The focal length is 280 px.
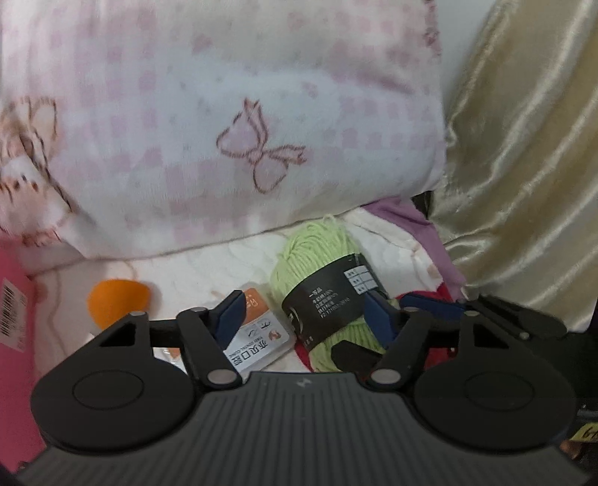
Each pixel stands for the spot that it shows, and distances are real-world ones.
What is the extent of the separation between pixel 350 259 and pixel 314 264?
0.026 metres

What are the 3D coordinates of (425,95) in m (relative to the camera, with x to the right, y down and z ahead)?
(0.136, -0.150, 0.262)

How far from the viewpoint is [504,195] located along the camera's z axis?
20.00 inches

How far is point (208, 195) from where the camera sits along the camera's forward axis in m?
0.214

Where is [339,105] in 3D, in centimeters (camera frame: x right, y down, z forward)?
(3.2, -10.8, 22.3)

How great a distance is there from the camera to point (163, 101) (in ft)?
0.560

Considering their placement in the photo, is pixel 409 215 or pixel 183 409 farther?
pixel 409 215

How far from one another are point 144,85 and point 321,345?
0.222 m

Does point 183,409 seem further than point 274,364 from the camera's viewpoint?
No

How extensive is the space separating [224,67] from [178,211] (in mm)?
119

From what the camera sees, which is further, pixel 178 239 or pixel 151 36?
pixel 178 239

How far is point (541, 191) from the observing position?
42.1 centimetres

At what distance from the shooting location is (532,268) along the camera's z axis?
39.8cm

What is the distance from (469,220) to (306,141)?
0.553m

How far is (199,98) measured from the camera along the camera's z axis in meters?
0.181

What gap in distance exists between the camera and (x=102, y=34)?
0.127 m

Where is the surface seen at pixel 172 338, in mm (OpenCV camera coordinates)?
(-44, 36, 85)

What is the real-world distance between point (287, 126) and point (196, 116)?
72 millimetres

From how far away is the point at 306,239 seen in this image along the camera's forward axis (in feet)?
0.690

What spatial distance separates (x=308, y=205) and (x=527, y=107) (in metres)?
0.525

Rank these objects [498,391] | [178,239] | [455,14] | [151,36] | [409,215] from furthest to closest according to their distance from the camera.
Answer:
[455,14]
[409,215]
[178,239]
[151,36]
[498,391]

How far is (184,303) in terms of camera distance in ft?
0.683

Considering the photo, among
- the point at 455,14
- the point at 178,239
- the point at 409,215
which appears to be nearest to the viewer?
the point at 178,239
